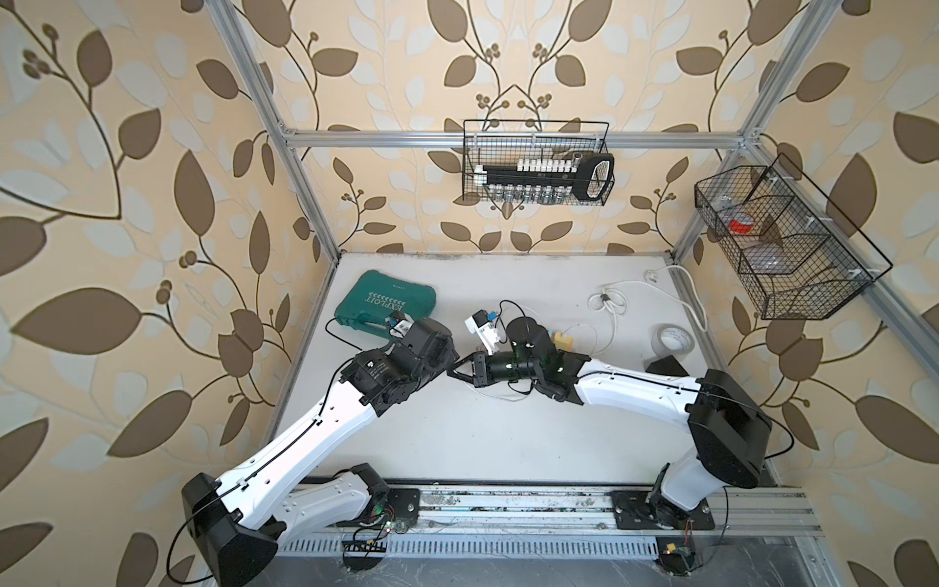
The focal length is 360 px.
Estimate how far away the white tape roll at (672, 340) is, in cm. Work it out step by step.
Edges: (651, 337), (694, 343)
Physical size: about 11.4 cm
Apparent size = sqrt((694 - 651)^2 + (343 - 337)^2) = 43 px
Depth = focal length * physical size / apparent size = 360 * 11.4 / 43 = 95.4 cm
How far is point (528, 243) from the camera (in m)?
1.233
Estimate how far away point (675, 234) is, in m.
1.191
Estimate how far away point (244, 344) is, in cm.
82.3
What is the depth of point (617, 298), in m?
1.105
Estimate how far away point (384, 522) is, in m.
0.730
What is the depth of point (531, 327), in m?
0.626
